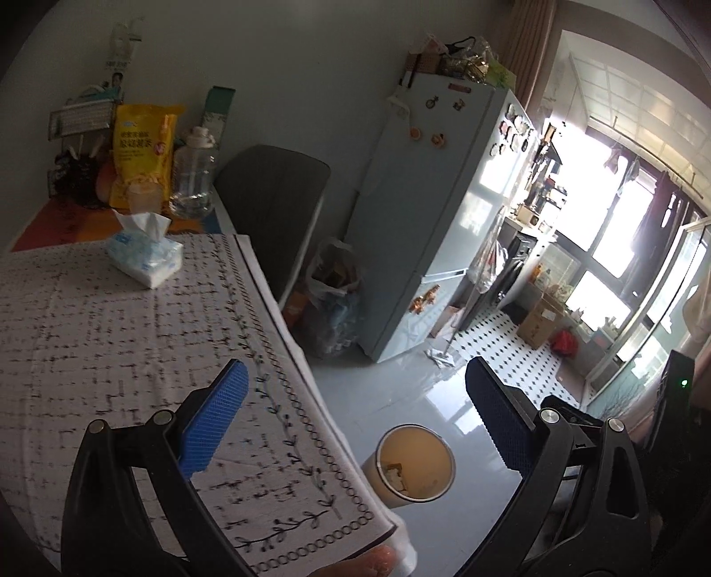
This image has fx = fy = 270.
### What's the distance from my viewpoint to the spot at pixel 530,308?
Maybe 256.7 centimeters.

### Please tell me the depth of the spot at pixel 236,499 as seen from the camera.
Roughly 19.2 centimeters.

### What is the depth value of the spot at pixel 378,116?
Roughly 111.2 centimeters.

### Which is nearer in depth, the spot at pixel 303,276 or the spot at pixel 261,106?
the spot at pixel 261,106

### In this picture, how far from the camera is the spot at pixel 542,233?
It's about 194.8 centimeters away.

